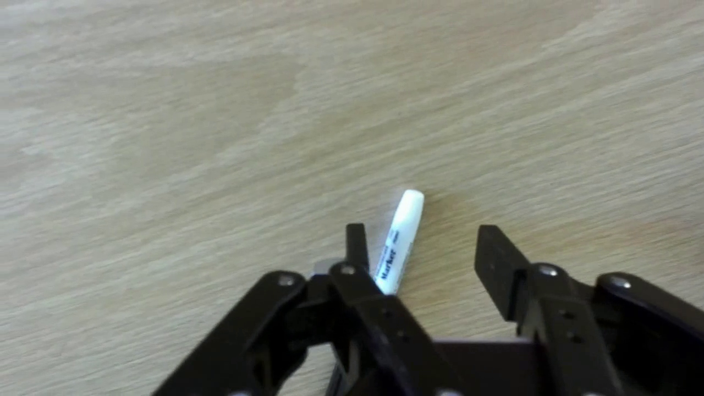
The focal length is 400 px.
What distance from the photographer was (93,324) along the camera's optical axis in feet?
0.603

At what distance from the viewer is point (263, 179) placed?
0.174m

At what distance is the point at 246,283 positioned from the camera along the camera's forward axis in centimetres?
18.8

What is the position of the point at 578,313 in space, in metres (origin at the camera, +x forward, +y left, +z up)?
(0.097, -0.054, -0.027)

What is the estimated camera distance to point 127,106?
15.8 centimetres

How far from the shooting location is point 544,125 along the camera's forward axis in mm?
184

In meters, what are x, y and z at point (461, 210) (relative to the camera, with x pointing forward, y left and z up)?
(0.192, -0.052, -0.005)

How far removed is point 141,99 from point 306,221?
8.3 centimetres

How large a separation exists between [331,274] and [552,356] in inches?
2.50

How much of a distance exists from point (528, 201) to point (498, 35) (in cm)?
7.8

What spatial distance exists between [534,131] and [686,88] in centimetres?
7.5

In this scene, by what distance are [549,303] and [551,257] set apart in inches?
4.68

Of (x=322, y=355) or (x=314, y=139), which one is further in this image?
(x=322, y=355)

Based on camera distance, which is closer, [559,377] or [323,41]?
[559,377]

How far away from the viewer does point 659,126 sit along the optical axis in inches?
7.57

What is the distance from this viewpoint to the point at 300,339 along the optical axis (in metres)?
0.117

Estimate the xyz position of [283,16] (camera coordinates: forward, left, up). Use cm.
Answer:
(15.6, 2.6, 7.1)

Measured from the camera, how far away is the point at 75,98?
154mm

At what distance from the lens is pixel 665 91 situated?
187 millimetres

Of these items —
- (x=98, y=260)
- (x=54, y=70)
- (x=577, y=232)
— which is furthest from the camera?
(x=577, y=232)

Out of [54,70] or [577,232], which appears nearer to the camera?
[54,70]

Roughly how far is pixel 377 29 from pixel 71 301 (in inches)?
6.95

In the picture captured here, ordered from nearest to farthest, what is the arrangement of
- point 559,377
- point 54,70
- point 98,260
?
point 559,377, point 54,70, point 98,260
